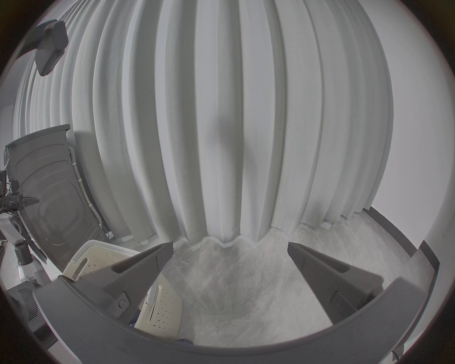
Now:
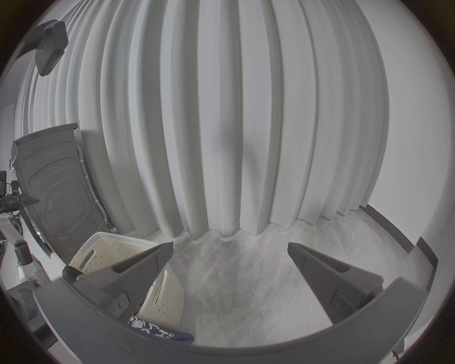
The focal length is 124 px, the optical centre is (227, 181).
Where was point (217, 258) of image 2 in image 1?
[216, 265]
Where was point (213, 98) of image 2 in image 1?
[211, 94]
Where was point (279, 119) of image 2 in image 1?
[283, 118]
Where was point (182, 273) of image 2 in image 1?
[179, 281]
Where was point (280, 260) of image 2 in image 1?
[283, 267]
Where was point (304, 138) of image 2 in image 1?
[309, 138]
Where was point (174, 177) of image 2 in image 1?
[169, 180]
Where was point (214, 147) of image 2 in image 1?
[212, 148]
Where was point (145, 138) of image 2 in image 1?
[138, 139]
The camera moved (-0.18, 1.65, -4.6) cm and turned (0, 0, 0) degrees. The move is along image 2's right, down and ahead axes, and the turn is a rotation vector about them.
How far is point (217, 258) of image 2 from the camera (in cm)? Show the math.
In image 1: (216, 265)
Lens distortion: too large to triangulate
Depth ≈ 64.1 cm
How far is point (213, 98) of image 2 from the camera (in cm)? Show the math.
In image 1: (211, 94)
Lens distortion: too large to triangulate
Depth ≈ 46.4 cm
